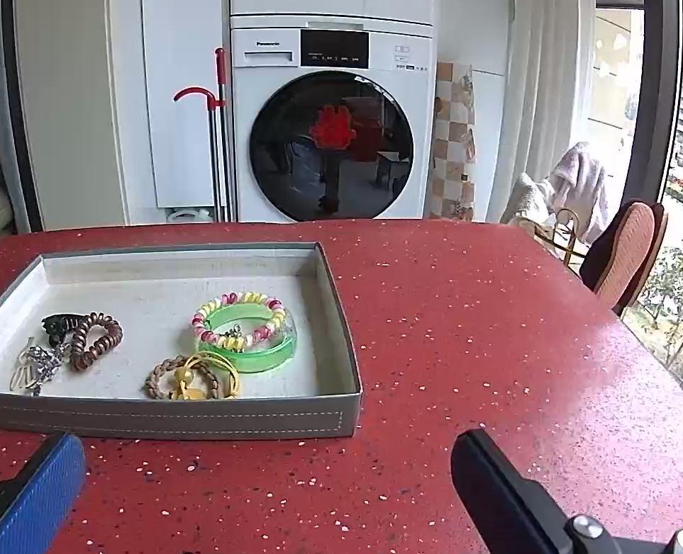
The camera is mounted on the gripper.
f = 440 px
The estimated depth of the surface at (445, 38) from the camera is 1298 millimeters.
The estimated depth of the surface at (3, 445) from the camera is 206 millimeters.
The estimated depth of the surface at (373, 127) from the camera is 1263 millimeters.
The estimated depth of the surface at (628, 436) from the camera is 263 millimeters.
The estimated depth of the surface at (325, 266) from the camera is 382 millimeters.
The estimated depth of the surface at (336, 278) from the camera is 435 millimeters.
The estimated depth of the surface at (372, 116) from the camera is 1248 millimeters.
